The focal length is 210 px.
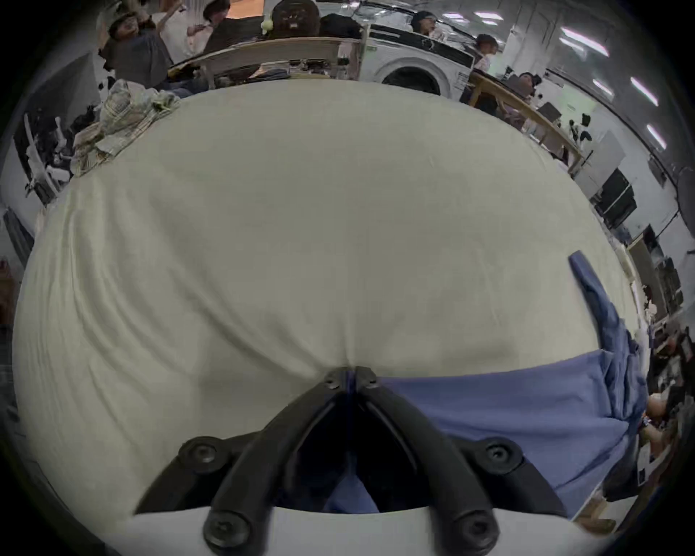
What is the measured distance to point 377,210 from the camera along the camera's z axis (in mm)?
167

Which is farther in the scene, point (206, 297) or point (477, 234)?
point (477, 234)

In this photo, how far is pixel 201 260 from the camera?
0.130m

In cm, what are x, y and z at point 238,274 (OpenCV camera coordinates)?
(-7.6, -0.3, 13.0)

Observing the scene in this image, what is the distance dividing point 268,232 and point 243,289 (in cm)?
4.7

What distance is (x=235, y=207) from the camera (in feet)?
0.500

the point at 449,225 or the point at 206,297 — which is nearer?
the point at 206,297

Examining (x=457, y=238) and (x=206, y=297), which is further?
(x=457, y=238)

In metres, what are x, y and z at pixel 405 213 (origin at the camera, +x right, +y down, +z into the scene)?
(0.050, -0.057, 0.170)

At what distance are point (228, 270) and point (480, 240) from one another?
218mm

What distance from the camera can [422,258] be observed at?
0.153 metres

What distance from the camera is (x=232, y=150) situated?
191 mm

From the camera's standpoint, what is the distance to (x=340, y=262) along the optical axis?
143 millimetres

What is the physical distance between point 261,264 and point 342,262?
5.6cm

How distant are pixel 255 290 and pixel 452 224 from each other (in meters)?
0.175

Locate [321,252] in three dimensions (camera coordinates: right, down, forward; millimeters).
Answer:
(-18, -19, 144)

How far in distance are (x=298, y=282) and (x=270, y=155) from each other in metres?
0.155

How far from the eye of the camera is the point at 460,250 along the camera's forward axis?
16.1 centimetres

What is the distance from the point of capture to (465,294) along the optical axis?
14.6 centimetres

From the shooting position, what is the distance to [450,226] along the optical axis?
0.171m

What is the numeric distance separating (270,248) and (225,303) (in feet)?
0.162
